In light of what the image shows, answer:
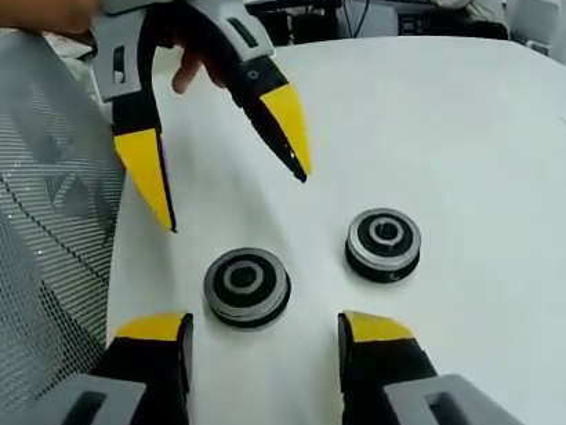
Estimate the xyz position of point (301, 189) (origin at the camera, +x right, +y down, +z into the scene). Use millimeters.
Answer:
(14, -16, 214)

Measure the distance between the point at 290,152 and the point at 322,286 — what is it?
7.3cm

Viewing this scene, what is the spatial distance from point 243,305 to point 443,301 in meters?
0.106

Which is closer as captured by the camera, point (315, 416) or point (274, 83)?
point (315, 416)

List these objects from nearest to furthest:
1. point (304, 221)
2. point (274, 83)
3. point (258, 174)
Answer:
point (274, 83)
point (304, 221)
point (258, 174)

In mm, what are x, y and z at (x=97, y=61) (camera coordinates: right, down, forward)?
(-98, -79, 117)

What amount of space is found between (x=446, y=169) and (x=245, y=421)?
0.227 m

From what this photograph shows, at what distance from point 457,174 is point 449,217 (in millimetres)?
54

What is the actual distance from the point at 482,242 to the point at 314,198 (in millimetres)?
124

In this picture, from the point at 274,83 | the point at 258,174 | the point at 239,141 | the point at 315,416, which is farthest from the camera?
the point at 239,141

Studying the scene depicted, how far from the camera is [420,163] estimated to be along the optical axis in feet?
0.739

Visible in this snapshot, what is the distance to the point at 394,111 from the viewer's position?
29.6cm

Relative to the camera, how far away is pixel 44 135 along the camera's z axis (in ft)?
0.561

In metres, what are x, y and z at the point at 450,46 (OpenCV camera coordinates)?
(0.405, -0.368, 0.520)

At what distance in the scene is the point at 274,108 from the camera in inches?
5.49

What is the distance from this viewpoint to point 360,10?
1.743 meters

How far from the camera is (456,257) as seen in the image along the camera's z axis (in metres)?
0.156

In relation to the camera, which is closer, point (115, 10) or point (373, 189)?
point (115, 10)

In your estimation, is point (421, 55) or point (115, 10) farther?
point (421, 55)

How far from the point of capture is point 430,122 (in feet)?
0.902

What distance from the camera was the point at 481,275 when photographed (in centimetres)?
14.4

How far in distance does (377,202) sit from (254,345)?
0.125 meters

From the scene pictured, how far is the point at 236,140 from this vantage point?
27.3 centimetres
